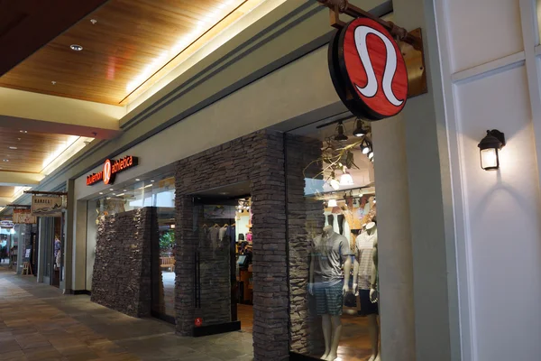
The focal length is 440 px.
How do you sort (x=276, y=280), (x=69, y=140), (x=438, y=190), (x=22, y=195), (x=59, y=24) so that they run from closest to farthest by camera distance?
(x=438, y=190) → (x=59, y=24) → (x=276, y=280) → (x=69, y=140) → (x=22, y=195)

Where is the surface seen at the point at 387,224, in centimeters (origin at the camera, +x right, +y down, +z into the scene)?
(112, 42, 421)

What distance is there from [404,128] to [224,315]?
513 centimetres

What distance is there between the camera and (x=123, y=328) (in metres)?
8.19

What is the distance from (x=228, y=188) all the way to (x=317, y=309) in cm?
238

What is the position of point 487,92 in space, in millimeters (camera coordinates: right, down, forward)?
(1734, -703, 3518)

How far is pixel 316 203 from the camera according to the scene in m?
5.52

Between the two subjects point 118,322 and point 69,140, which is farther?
point 69,140

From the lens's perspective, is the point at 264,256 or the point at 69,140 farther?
the point at 69,140

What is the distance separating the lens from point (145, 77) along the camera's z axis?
8.23 meters

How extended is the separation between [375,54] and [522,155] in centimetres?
133

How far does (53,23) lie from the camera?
426 centimetres

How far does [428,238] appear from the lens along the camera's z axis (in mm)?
3664

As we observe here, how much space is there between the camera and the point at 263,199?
5637mm

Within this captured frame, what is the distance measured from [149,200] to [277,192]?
486 cm

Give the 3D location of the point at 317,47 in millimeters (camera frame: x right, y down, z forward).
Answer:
(536, -1505, 4977)

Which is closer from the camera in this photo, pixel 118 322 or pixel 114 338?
pixel 114 338

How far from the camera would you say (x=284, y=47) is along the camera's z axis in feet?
17.2

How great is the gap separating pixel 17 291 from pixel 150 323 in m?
9.48

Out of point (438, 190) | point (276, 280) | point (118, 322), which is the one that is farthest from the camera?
point (118, 322)

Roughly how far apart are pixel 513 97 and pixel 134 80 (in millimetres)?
6880

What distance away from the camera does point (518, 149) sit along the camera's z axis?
3303mm

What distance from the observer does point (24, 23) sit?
4.19m
